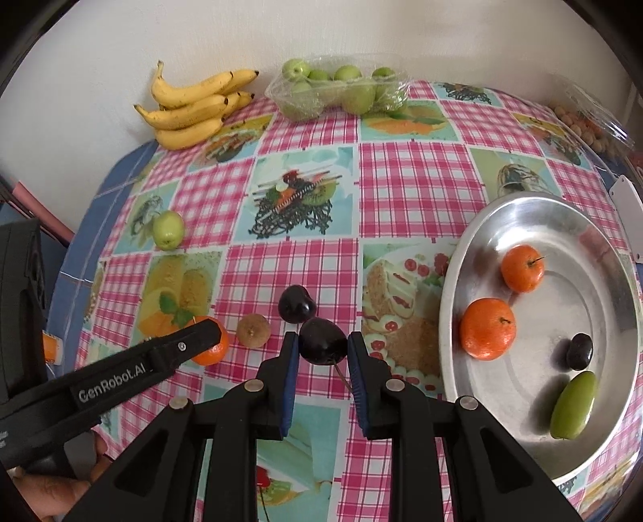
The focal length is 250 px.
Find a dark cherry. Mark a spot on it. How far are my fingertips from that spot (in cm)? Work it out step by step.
Where the fingertips would meet: at (322, 344), depth ≈ 12.9 cm
Dark cherry: at (297, 307), depth ≈ 16.9 cm
Ahead = object depth - fingertip depth = 16.9 - 12.9 = 4.0 cm
Right of the fingertips ≈ -1.6 cm
Down from the fingertips ≈ -1.5 cm
Distance = √(ahead² + right² + down²) = √(4.0² + (-1.6)² + (-1.5)²) = 4.6 cm
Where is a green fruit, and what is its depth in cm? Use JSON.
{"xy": [347, 73], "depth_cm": 27.0}
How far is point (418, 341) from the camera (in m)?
0.158
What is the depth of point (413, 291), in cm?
17.3
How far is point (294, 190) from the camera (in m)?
0.238
